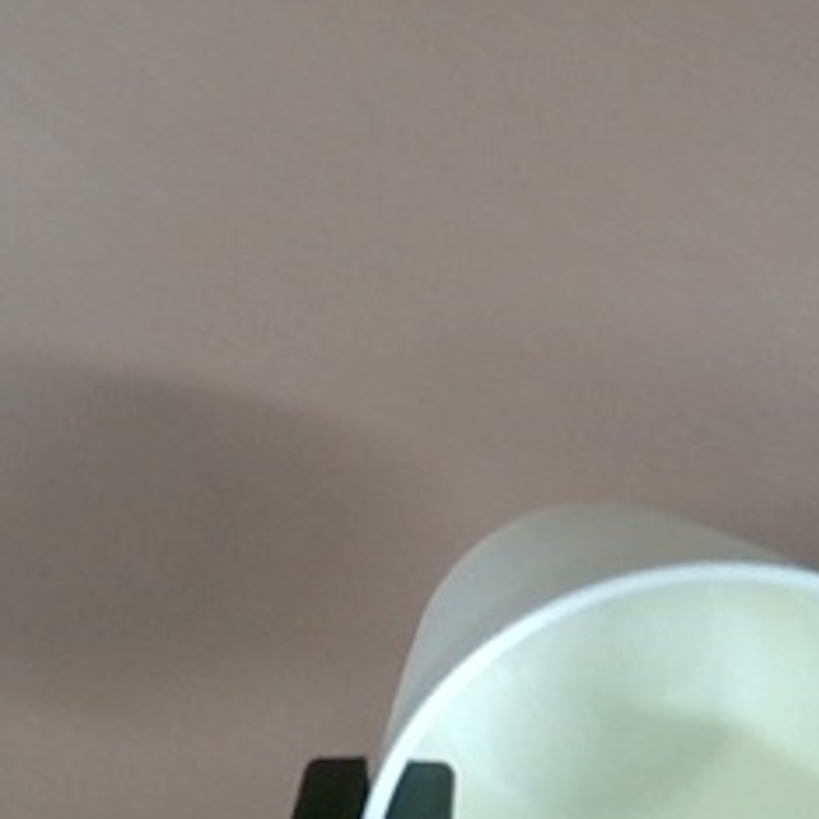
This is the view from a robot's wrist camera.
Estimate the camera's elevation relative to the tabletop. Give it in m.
0.308
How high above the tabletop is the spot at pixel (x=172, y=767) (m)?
0.000
